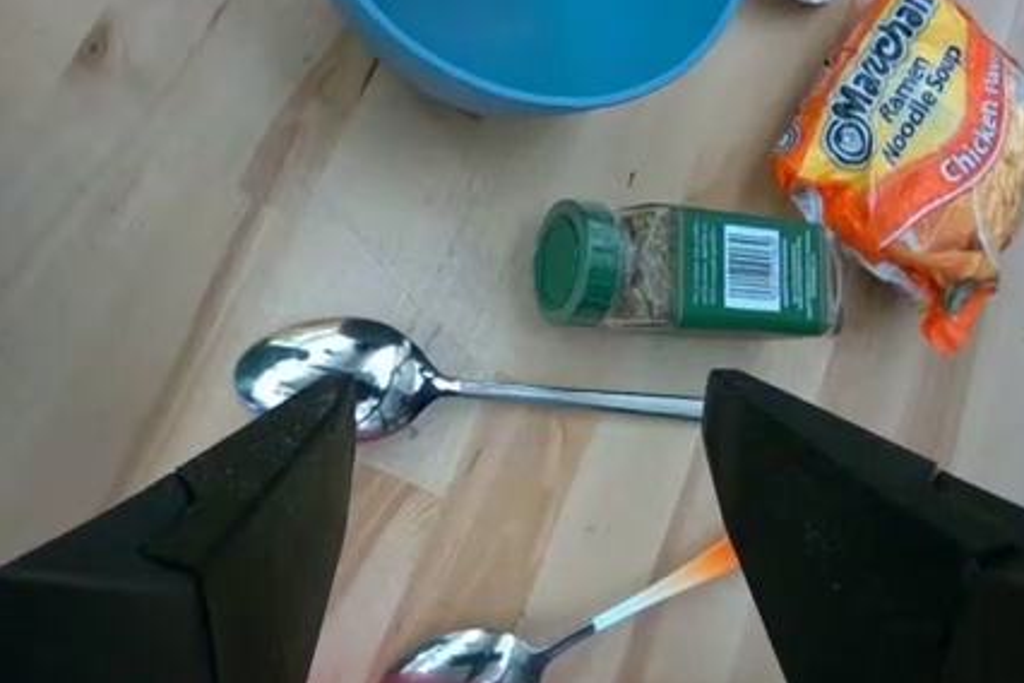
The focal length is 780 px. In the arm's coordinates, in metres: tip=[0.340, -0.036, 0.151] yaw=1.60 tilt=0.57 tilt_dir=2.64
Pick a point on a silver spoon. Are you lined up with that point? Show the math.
Silver spoon: pixel (347, 345)
Going straight down, the gripper lands at: (346, 385)
Offset right in the picture ≈ -0.001 m
Offset up in the picture ≈ 0.013 m
Picture right, in the arm's axes = (cos(yaw), sin(yaw)) = (cos(1.60), sin(1.60)) = (-0.029, 1.000)
Picture up, in the arm's axes = (-sin(yaw), cos(yaw)) = (-1.000, -0.029)
Move = offset right · picture right + offset up · picture up = -0.001 · (-0.029, 1.000) + 0.013 · (-1.000, -0.029) = (-0.013, -0.001) m
Target = tip + move = (0.340, -0.036) + (-0.013, -0.001) = (0.327, -0.037) m
Distance to move = √((-0.013)² + (-0.001)²) = 0.013 m
Lined up (within 0.02 m)? 0.013 < 0.02, so yes
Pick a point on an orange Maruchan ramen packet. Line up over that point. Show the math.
Orange Maruchan ramen packet: pixel (919, 147)
Going straight down, the gripper lands at: (346, 385)
Offset right in the picture ≈ 0.220 m
Offset up in the picture ≈ 0.091 m
Picture right, in the arm's axes = (cos(yaw), sin(yaw)) = (cos(1.60), sin(1.60)) = (-0.029, 1.000)
Picture up, in the arm's axes = (-sin(yaw), cos(yaw)) = (-1.000, -0.029)
Move = offset right · picture right + offset up · picture up = 0.220 · (-0.029, 1.000) + 0.091 · (-1.000, -0.029) = (-0.097, 0.217) m
Target = tip + move = (0.340, -0.036) + (-0.097, 0.217) = (0.243, 0.181) m
Distance to move = √((-0.097)² + 0.217²) = 0.238 m
Already lined up (within 0.02 m)? 0.238 ≥ 0.02, so no
